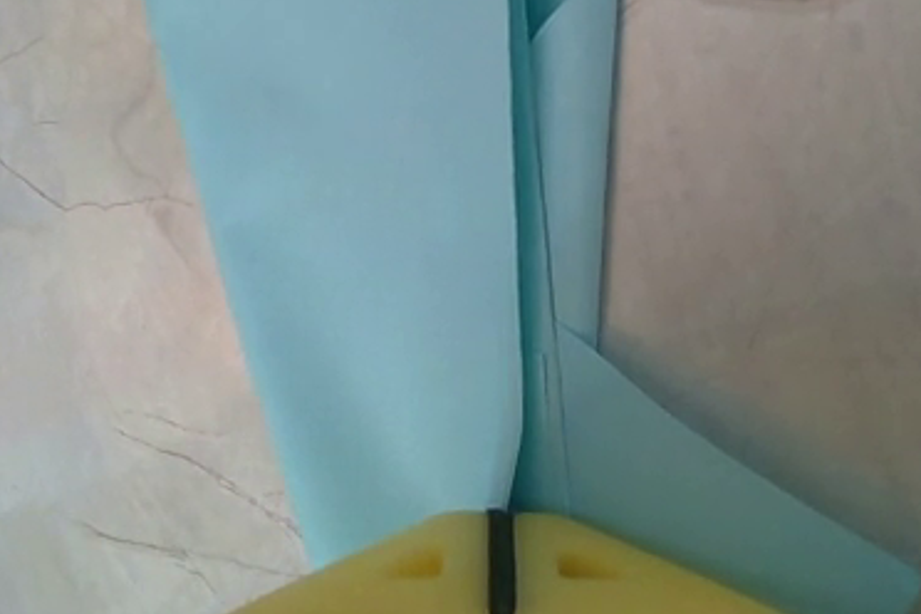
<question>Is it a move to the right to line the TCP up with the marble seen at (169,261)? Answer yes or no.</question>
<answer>No.</answer>
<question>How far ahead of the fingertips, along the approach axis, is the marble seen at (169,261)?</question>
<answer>3.9 cm.</answer>
